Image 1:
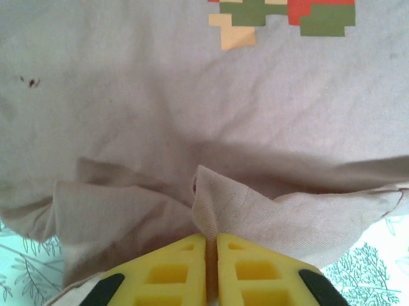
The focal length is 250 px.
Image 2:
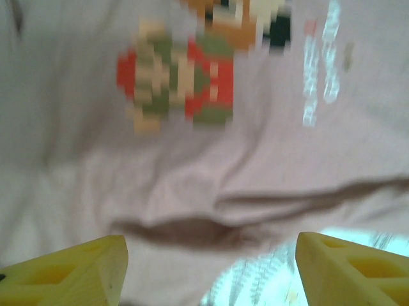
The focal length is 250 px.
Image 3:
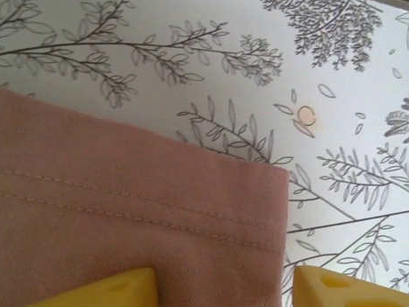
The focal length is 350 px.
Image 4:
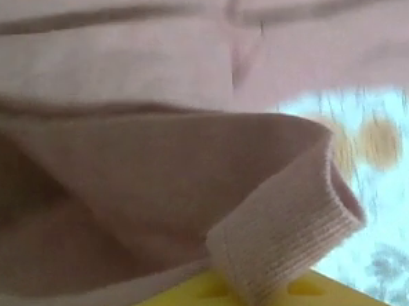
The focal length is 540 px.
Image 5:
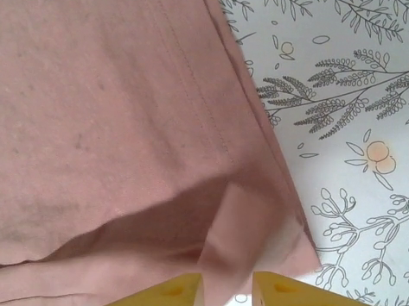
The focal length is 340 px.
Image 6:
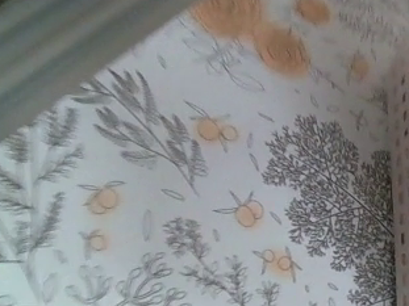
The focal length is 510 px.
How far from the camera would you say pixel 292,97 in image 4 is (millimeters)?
Roughly 267 millimetres
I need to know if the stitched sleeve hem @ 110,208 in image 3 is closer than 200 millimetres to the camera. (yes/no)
Yes
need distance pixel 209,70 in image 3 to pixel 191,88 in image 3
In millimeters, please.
Roughly 9 millimetres
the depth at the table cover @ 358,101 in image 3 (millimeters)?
Roughly 133 millimetres
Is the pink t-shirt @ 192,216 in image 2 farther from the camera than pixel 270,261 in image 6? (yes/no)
No
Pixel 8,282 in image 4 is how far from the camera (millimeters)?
Roughly 188 millimetres
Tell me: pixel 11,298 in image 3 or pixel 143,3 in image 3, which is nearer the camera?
Pixel 11,298 in image 3
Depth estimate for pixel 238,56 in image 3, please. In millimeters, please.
Roughly 117 millimetres
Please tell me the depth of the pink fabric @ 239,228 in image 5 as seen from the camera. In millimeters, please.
Roughly 164 millimetres
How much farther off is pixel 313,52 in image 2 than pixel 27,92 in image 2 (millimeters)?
Roughly 46 millimetres
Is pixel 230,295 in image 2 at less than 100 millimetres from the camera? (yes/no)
No
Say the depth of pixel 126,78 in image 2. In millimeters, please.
Roughly 207 millimetres
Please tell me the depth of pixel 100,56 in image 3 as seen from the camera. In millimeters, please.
Roughly 101 millimetres
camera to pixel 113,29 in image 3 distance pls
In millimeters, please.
Roughly 103 millimetres
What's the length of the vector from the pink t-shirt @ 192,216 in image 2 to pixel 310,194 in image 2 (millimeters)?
Roughly 112 millimetres
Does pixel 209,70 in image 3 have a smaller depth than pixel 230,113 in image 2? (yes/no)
Yes
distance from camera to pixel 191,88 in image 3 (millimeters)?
Roughly 109 millimetres
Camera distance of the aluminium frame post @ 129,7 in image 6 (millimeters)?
Roughly 291 millimetres
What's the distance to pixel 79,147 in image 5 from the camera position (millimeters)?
Roughly 182 millimetres
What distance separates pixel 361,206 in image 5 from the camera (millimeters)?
Roughly 163 millimetres
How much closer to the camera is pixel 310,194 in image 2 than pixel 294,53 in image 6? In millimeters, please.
64 millimetres
